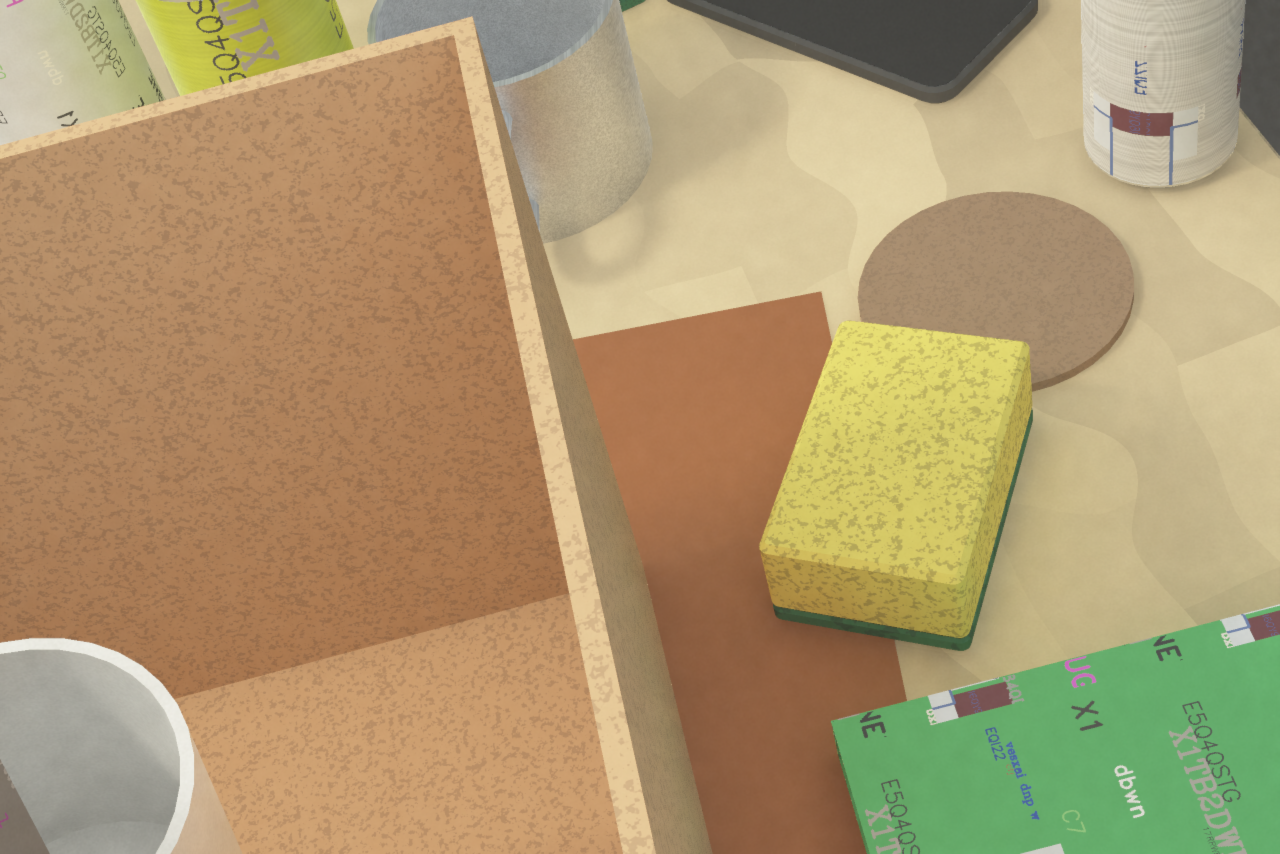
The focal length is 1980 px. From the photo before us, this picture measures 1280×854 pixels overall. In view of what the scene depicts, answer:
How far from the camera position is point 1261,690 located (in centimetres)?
53.7

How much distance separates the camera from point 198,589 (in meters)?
0.588

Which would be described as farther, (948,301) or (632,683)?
(948,301)

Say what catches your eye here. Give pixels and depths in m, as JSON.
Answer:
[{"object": "coaster", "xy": [1006, 278], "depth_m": 0.675}]

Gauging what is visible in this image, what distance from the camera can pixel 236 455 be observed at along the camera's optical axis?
55.0cm

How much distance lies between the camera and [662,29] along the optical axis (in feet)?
2.637

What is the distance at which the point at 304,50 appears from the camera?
0.701m

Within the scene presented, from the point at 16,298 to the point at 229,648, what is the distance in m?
0.157

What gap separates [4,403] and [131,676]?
0.109 m

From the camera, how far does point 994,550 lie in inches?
23.67

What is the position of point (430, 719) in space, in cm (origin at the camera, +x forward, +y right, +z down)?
(60.2, -6.4, 8.9)

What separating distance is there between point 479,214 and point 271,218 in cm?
5.2

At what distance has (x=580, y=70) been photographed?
68.9 centimetres

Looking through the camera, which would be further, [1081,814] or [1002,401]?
[1002,401]

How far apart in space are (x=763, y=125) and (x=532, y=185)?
0.326 feet

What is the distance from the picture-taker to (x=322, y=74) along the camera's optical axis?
46.2 cm

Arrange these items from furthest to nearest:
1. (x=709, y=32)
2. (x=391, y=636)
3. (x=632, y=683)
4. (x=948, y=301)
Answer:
1. (x=709, y=32)
2. (x=948, y=301)
3. (x=391, y=636)
4. (x=632, y=683)

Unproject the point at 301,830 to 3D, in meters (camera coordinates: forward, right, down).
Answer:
(0.585, -0.100, 0.119)
